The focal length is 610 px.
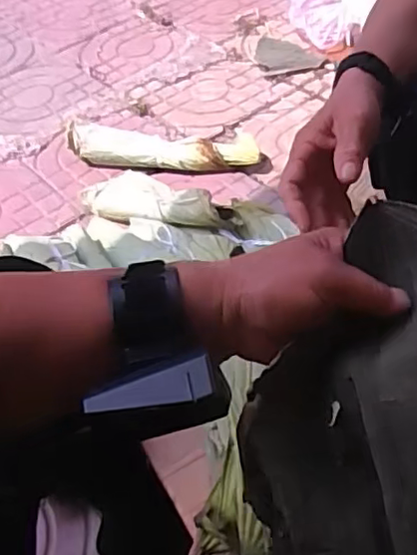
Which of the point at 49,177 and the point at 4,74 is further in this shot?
the point at 4,74

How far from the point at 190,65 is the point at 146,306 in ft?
4.483

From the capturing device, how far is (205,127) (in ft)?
4.575

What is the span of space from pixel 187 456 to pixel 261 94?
106.0cm

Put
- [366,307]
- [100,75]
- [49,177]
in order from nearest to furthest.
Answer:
[366,307] → [49,177] → [100,75]

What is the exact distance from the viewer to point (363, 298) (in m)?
0.313

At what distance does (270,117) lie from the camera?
138.5cm

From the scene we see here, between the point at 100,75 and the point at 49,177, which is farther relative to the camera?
the point at 100,75

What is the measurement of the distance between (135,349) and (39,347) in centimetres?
4.7

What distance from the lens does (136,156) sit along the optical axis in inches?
50.98

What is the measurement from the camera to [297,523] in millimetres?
320

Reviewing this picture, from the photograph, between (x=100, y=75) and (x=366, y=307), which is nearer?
(x=366, y=307)

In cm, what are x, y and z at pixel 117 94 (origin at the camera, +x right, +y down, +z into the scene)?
(-21.1, -43.4, 151.3)

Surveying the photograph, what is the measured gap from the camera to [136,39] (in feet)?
5.512

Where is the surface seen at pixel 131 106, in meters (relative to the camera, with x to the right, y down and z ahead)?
(-0.173, -0.395, 1.468)

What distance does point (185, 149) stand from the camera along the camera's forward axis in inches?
50.25

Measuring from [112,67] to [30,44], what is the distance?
0.291 metres

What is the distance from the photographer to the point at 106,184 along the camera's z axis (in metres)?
1.281

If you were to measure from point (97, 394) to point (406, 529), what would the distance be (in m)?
0.171

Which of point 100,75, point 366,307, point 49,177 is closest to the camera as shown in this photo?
point 366,307

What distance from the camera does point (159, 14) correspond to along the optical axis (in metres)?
1.771

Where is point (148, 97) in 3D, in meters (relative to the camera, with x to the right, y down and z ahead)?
(-0.137, -0.425, 1.496)

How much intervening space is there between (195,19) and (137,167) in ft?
2.201
